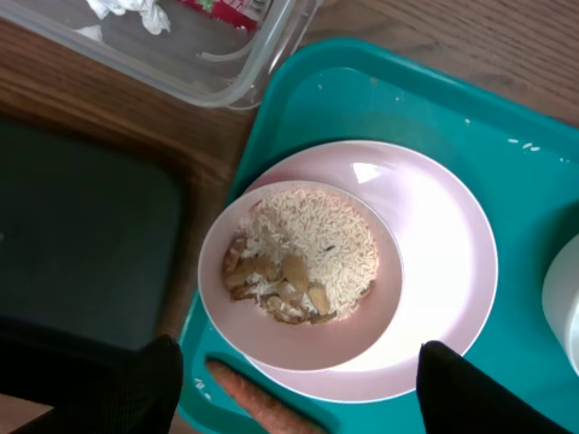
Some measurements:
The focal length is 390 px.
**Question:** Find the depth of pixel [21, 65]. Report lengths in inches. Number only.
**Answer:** 10.1

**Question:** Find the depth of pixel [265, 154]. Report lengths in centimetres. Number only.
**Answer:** 25.7

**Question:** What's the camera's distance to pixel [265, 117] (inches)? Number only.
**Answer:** 9.6

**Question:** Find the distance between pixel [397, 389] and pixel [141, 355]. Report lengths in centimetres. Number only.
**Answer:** 24.9

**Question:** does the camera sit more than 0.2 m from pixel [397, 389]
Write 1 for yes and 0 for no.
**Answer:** 1

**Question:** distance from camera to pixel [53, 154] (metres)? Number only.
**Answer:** 0.267

